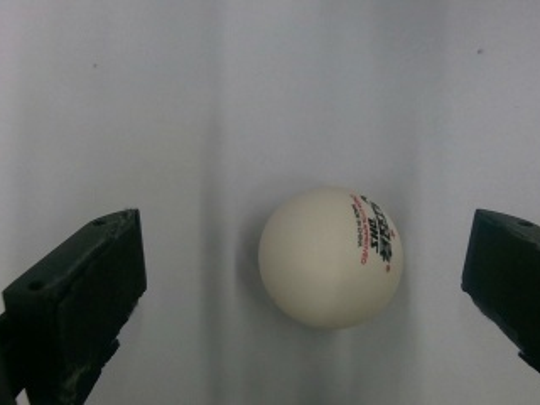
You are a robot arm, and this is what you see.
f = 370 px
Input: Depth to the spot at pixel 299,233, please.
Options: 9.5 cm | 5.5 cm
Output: 9.5 cm
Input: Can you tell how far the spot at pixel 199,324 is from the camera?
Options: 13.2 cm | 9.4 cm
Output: 13.2 cm
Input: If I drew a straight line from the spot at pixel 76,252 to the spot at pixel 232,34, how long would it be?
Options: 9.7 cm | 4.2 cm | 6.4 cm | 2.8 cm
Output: 9.7 cm
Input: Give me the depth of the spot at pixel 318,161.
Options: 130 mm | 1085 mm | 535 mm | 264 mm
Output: 130 mm
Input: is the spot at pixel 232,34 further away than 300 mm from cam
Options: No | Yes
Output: No
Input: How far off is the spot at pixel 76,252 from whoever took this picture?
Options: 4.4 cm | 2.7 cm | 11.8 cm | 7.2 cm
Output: 7.2 cm
